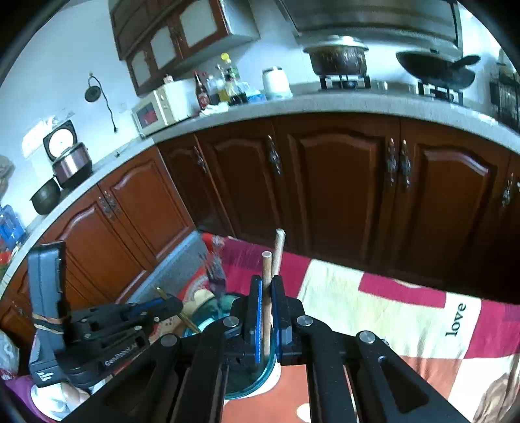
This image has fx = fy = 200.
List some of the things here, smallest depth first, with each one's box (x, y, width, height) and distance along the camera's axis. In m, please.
white container: [262, 66, 30, 34]; 0.619 m
dark glass bottle: [194, 71, 16, 39]; 0.937 m
white microwave oven: [132, 79, 68, 57]; 0.983 m

